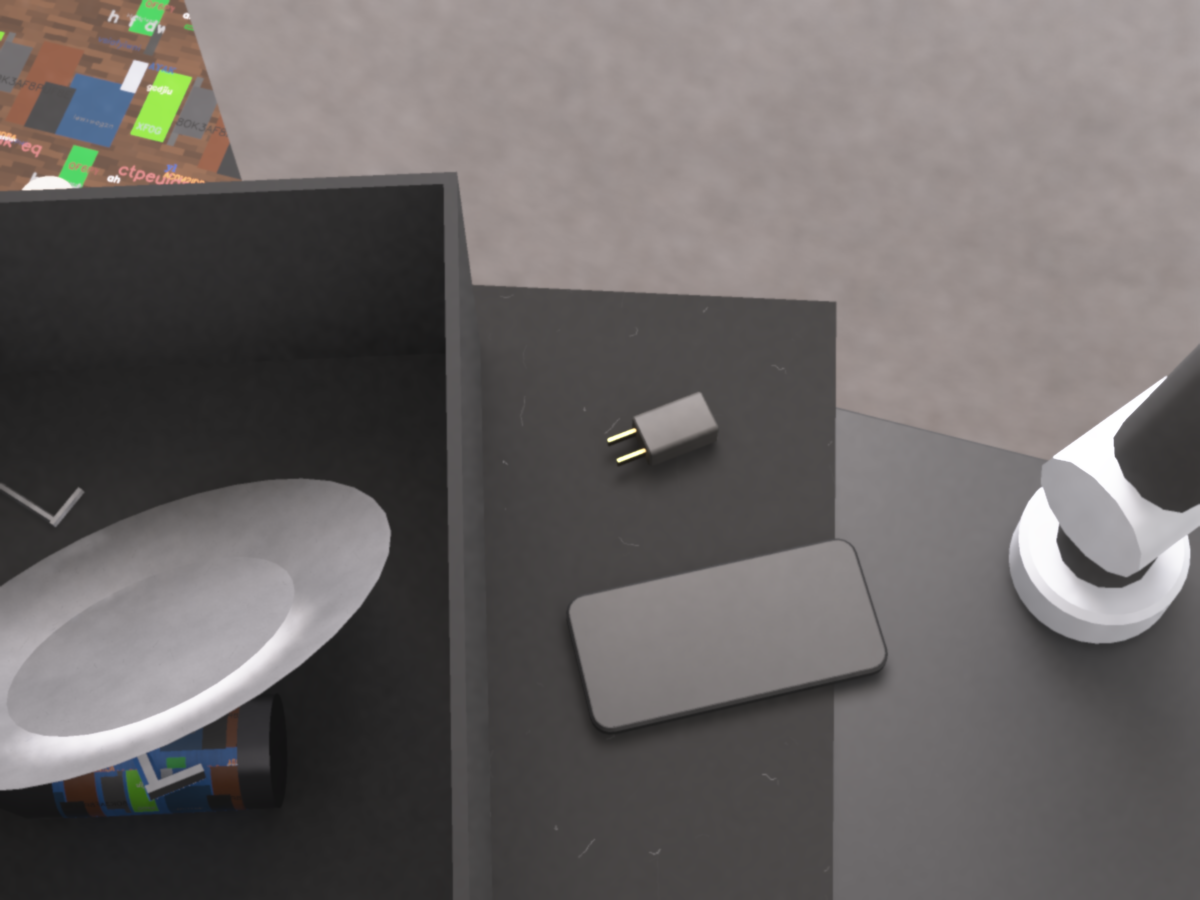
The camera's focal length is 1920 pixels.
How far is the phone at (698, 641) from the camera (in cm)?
97.0
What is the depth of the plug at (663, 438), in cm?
101.4
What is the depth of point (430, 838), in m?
0.930
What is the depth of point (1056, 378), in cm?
152.4
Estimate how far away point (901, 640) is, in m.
0.976
